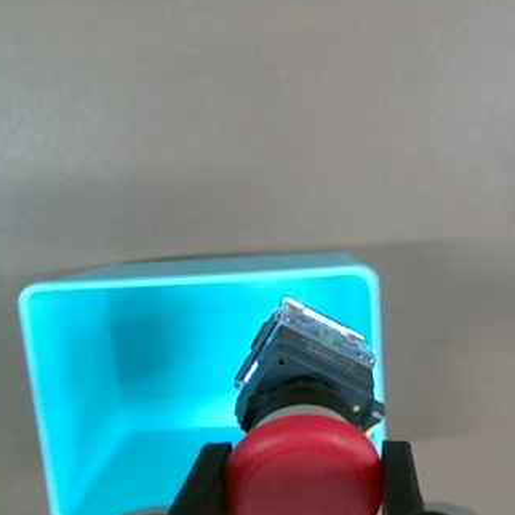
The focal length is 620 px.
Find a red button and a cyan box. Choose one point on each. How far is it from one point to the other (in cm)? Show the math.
Red button: at (303, 472), depth ≈ 13.9 cm
Cyan box: at (136, 347), depth ≈ 32.0 cm
Offset in the image plane ≈ 9.9 cm
Depth offset = 32.0 - 13.9 = 18.1 cm
Total distance = sqrt(offset in the image plane^2 + depth offset^2) = sqrt(9.9^2 + 18.1^2) = 20.6 cm
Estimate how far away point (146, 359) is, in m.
0.322
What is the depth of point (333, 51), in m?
0.299
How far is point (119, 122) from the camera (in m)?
0.302
